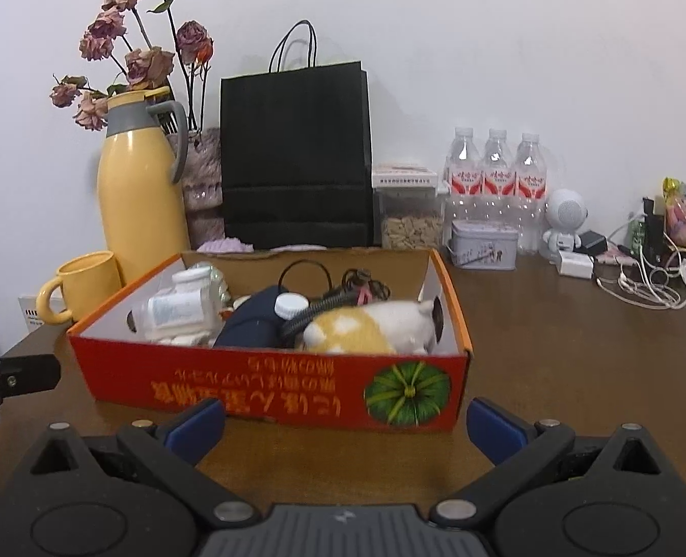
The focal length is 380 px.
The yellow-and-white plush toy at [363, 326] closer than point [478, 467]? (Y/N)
N

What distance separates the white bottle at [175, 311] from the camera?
331 mm

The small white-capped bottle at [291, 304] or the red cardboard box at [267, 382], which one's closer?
The red cardboard box

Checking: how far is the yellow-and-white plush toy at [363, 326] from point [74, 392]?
291 mm

